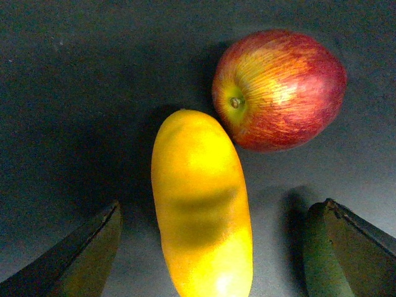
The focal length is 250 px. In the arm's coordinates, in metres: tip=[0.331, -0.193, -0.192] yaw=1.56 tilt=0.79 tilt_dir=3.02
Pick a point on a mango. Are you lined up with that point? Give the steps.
Mango: at (201, 205)
Where the gripper would land, going straight down: (209, 208)
Error right in the picture ≈ -0.004 m
Error up in the picture ≈ 0.001 m
Picture right, in the arm's axes = (cos(yaw), sin(yaw)) = (cos(1.56), sin(1.56)) = (0.011, 1.000)
Picture up, in the arm's axes = (-sin(yaw), cos(yaw)) = (-1.000, 0.011)
Move = error right × picture right + error up × picture up = -0.004 × (0.011, 1.000) + 0.001 × (-1.000, 0.011) = (-0.001, -0.004) m
New position = tip + move = (0.331, -0.193) + (-0.001, -0.004) = (0.330, -0.197) m
Distance to move = √((-0.001)² + (-0.004)²) = 0.004 m
Lined up (within 0.02 m)? 0.004 < 0.02, so yes
